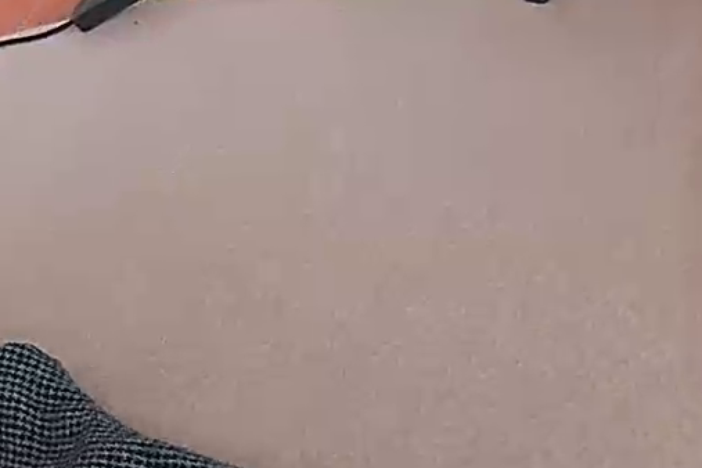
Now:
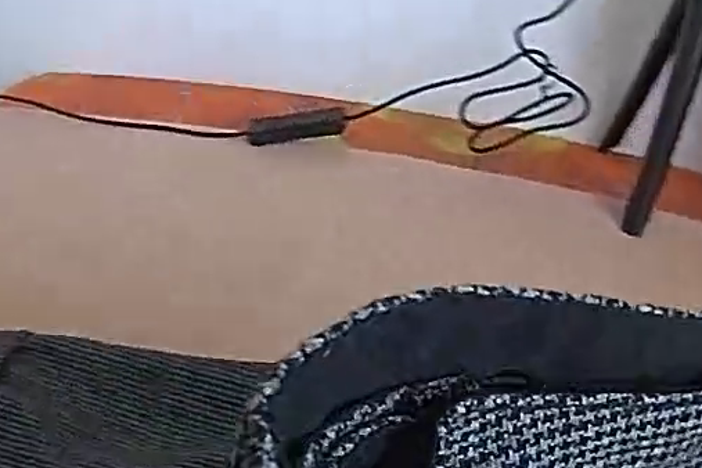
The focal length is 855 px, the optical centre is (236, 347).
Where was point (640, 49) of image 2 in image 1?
out of view
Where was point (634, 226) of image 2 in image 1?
out of view
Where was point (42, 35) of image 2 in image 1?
out of view
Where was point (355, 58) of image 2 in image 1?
out of view
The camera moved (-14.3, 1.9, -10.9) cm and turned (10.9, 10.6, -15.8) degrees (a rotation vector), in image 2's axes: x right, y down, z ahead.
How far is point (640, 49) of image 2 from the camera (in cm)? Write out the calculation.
In image 1: out of view, so can't triangulate
Estimated depth ≈ 49.4 cm
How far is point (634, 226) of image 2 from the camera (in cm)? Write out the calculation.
In image 1: out of view, so can't triangulate
Estimated depth ≈ 46.4 cm
